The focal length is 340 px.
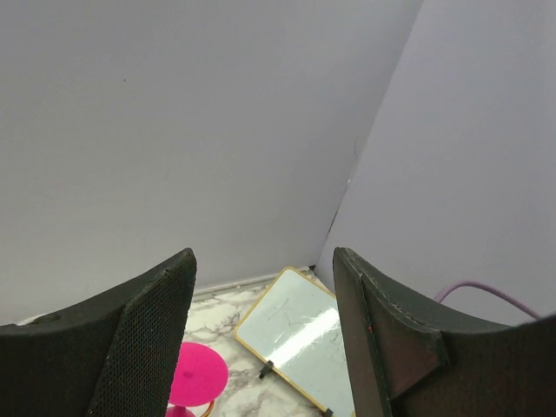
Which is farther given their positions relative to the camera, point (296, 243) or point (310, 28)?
point (296, 243)

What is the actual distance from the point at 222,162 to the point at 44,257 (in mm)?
378

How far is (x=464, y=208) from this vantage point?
0.741 metres

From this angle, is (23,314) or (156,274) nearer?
(156,274)

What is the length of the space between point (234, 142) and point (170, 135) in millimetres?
138

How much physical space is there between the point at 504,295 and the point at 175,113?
0.739m

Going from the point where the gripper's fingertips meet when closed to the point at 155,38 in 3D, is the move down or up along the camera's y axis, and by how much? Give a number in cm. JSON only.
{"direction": "up", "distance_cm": 29.0}

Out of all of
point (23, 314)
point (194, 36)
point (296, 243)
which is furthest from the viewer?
point (296, 243)

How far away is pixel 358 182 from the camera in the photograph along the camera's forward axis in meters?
0.978

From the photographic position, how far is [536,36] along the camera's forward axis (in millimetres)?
610

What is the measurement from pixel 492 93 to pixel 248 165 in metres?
0.521

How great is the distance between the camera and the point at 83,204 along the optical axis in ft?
1.989

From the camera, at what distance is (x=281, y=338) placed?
2.429 feet

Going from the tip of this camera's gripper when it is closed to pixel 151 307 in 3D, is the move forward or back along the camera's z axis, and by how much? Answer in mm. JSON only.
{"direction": "back", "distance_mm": 53}

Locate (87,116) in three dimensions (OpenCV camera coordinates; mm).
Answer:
(-307, -152, 534)

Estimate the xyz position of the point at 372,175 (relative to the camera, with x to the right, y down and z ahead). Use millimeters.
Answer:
(250, -105, 936)

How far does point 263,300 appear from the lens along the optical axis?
0.792 m

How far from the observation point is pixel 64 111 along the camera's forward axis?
0.512 meters

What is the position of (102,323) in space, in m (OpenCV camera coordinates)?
(-0.038, 0.023, 0.071)

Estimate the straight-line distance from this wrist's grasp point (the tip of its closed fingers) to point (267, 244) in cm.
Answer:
80.7

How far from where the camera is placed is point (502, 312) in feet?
2.291

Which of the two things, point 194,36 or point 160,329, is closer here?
point 160,329

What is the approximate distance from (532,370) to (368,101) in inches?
35.47

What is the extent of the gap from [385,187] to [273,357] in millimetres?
511

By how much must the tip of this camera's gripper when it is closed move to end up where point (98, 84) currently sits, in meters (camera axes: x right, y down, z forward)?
(-0.274, -0.216, 0.369)

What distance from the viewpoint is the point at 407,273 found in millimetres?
872

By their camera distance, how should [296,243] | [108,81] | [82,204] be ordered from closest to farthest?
1. [108,81]
2. [82,204]
3. [296,243]
